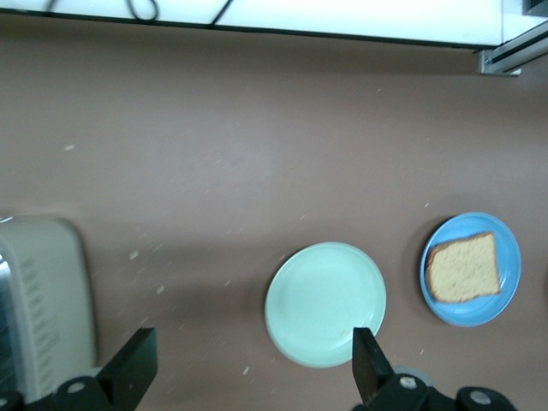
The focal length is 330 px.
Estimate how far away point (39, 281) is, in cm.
34.7
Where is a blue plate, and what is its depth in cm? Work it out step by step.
Position in the image: (512, 257)
Endpoints: (470, 212), (470, 326)
Size in pixels = 326 - 212 = 114 px
Physical size ≈ 19.9 cm
Depth = focal length * physical size / size in pixels = 330 * 19.9 / 114 = 57.6 cm
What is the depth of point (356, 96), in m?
0.549
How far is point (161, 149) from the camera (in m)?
0.495
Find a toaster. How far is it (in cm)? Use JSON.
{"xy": [42, 300], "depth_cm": 34.6}
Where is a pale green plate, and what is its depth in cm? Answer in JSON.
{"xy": [324, 304], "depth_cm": 54.3}
